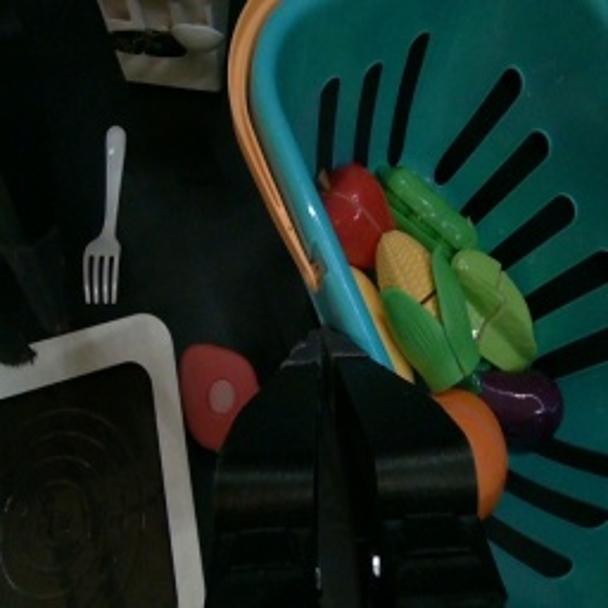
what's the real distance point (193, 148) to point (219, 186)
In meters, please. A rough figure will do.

0.03 meters.

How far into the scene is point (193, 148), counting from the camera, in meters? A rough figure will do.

0.28 meters.

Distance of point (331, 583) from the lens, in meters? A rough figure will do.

0.22 meters.

